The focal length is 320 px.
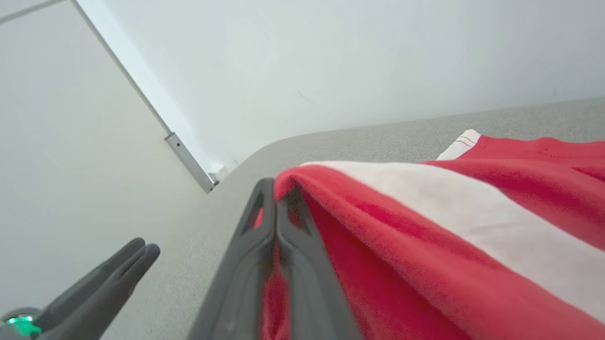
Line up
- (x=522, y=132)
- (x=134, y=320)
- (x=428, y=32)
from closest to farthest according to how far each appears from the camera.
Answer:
(x=522, y=132) → (x=134, y=320) → (x=428, y=32)

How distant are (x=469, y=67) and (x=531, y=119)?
237mm

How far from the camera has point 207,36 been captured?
76.6 cm

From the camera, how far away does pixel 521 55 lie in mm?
439

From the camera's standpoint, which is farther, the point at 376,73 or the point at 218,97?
the point at 218,97

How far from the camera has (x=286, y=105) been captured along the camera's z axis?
0.777m

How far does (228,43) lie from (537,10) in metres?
0.600

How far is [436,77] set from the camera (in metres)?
0.526

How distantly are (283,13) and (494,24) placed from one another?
366 mm

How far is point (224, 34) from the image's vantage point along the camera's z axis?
0.733m

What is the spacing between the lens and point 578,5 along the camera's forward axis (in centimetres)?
36.9

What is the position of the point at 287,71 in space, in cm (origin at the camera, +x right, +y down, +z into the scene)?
(-3.5, -22.1, 70.3)

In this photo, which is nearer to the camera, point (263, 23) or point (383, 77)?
point (383, 77)

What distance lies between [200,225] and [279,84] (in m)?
0.437

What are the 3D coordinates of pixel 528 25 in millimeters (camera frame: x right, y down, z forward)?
(294, -188, 411)

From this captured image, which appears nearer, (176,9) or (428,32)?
(428,32)

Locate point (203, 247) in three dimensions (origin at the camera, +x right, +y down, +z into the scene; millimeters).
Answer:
(-112, 87, 360)

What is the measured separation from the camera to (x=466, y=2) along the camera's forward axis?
43.3 centimetres

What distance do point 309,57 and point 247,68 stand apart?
0.192 meters

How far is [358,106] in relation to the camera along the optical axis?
2.156ft

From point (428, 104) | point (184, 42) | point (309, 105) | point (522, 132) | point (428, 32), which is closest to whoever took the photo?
point (522, 132)

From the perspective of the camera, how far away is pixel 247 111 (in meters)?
0.882

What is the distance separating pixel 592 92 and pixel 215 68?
76.0cm
